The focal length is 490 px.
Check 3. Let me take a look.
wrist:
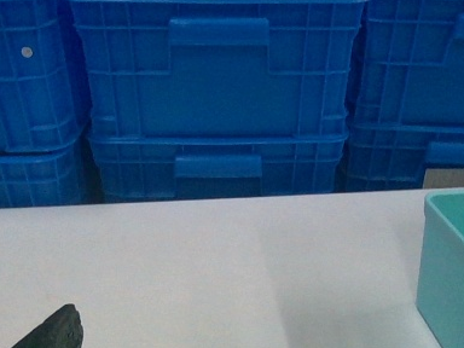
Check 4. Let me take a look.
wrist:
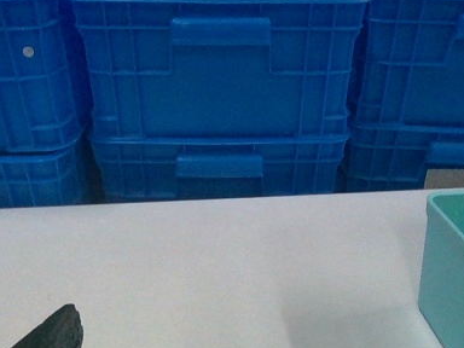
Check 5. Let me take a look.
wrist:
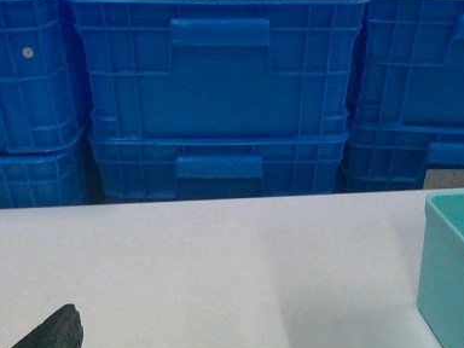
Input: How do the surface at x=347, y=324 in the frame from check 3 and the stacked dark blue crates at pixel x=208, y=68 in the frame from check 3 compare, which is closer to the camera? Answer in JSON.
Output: {"answer": "surface at x=347, y=324 in the frame from check 3"}
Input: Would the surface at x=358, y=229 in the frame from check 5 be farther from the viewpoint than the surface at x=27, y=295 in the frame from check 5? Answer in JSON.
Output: {"answer": true}
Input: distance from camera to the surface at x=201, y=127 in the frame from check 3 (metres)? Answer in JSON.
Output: {"answer_m": 0.574}
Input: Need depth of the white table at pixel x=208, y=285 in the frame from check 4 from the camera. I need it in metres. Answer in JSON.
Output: {"answer_m": 0.428}
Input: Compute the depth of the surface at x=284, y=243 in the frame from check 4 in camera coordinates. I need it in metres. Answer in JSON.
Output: {"answer_m": 0.481}
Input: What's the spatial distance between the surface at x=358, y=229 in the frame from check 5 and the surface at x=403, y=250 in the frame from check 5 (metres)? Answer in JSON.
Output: {"answer_m": 0.051}
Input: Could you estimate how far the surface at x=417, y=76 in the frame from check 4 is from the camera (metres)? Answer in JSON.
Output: {"answer_m": 0.592}
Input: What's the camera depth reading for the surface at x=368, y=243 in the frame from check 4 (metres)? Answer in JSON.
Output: {"answer_m": 0.479}
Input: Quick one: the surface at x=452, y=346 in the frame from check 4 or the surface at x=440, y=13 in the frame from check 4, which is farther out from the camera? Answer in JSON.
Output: {"answer": "surface at x=440, y=13 in the frame from check 4"}
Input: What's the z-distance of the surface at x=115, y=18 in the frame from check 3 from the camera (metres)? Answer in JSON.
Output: {"answer_m": 0.510}
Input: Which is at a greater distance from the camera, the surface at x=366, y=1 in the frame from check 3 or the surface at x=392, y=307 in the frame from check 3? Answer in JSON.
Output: {"answer": "surface at x=366, y=1 in the frame from check 3"}
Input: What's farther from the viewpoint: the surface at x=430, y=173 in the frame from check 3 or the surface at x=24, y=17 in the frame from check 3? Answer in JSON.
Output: {"answer": "surface at x=430, y=173 in the frame from check 3"}
